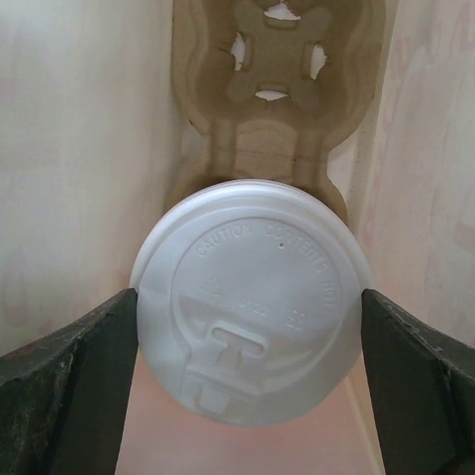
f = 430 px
I'd like to know the width of the round white lid.
Answer: Approx. 0.076 meters
camera to the round white lid distance pls
Answer: Approx. 0.141 meters
